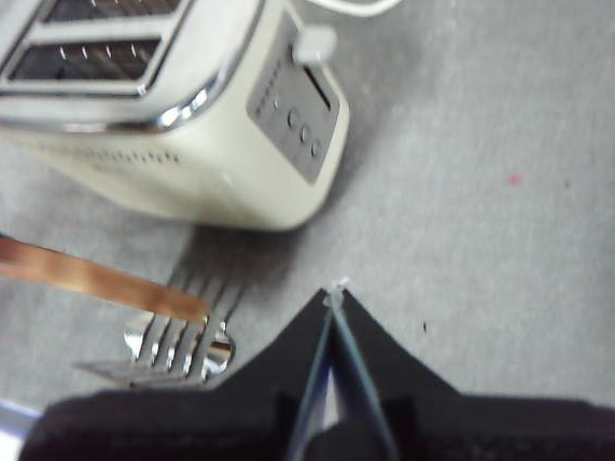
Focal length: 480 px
The forward distance from the fingertips along the approach axis to the slotted spatula at (175, 341) is 23.8 centimeters.
The forward distance from the fingertips along the approach axis to the lever at (315, 45) is 22.4 centimeters.
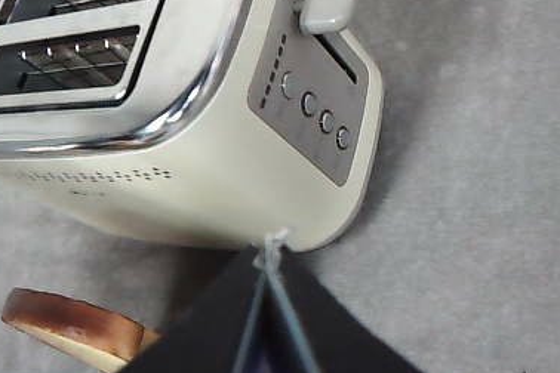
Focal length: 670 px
The forward distance from the fingertips along the approach axis to the brown-crusted bread slice at (79, 324) is 16.8 centimeters.
The forward distance from the fingertips along the approach axis to the boxy cream toaster at (190, 125) is 16.7 centimeters.
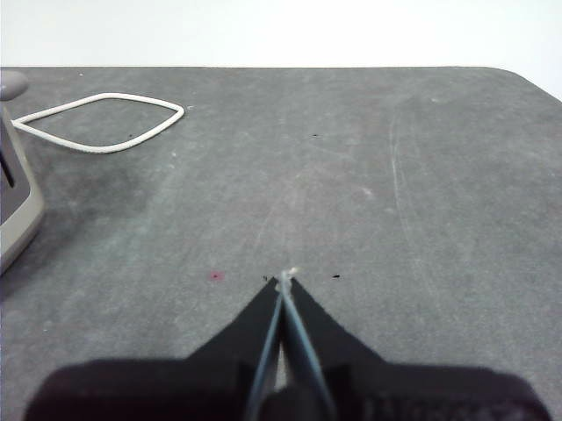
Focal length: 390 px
The forward distance from the fingertips along the approach axis to the button at (10, 85) is 13.0 centimeters.
